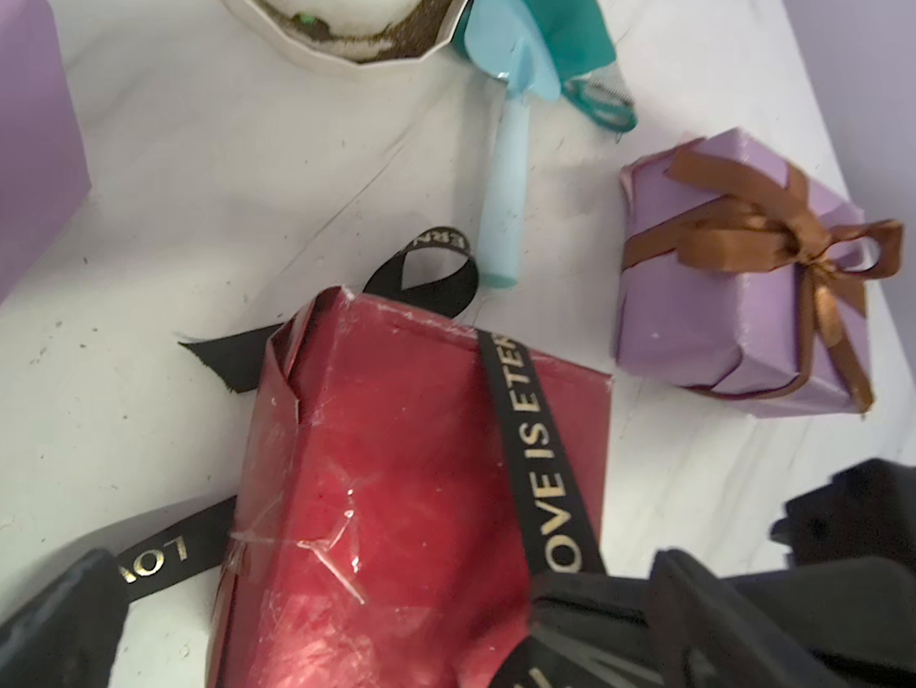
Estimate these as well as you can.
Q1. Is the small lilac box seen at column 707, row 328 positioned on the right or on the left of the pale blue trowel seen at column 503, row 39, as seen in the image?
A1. right

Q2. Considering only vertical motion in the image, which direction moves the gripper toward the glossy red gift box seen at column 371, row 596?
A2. down

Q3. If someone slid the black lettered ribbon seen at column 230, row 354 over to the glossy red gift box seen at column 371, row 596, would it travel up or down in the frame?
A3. down

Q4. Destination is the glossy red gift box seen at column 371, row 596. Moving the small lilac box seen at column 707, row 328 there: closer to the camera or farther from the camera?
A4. closer

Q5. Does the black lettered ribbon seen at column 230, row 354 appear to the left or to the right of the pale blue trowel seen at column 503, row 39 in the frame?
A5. left

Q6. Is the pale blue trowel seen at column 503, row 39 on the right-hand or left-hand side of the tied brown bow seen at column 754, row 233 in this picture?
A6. left

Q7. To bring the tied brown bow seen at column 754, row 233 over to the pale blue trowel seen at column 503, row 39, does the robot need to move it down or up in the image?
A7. up

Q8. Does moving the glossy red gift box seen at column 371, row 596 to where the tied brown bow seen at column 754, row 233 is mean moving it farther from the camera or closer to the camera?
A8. farther

